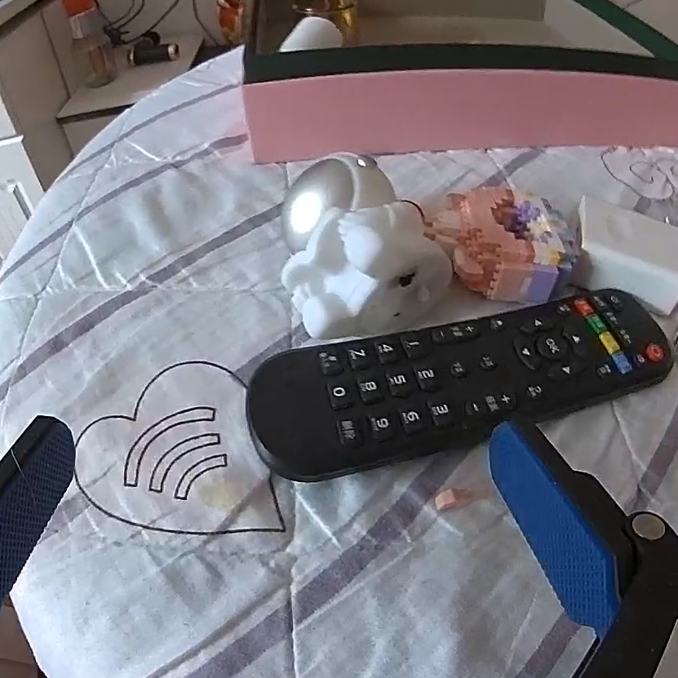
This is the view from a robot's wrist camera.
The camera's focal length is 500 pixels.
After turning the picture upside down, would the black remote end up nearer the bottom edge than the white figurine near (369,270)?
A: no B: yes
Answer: A
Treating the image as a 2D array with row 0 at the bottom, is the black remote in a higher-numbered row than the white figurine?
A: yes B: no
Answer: B
